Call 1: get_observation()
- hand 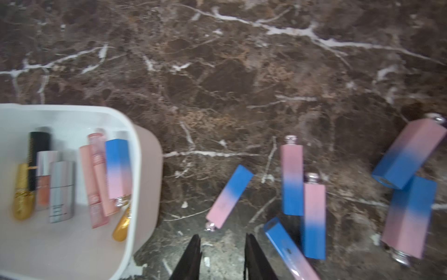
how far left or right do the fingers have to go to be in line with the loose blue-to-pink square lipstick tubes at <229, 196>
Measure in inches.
right: 0.3 in
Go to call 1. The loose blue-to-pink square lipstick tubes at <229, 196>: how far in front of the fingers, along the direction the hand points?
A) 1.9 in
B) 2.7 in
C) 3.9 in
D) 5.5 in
B
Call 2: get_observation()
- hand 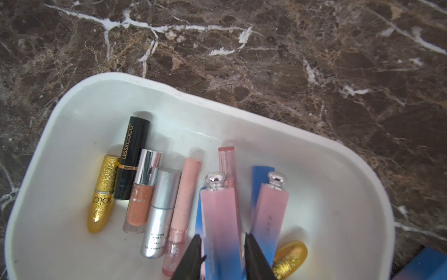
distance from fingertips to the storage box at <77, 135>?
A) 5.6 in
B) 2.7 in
A
